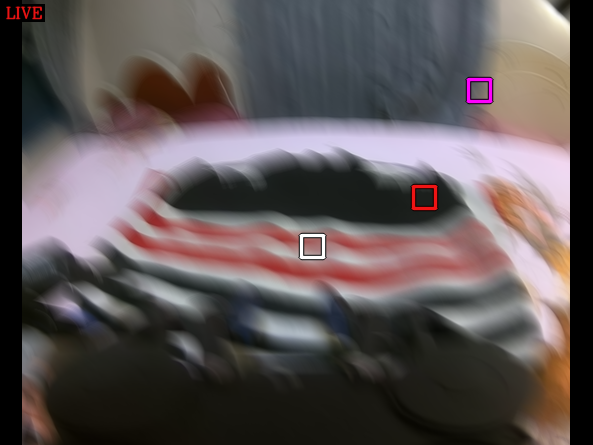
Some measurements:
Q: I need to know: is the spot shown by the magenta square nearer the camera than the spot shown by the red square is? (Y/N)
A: N
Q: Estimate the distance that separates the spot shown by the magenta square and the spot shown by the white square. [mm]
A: 1362
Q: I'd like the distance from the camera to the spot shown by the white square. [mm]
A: 233
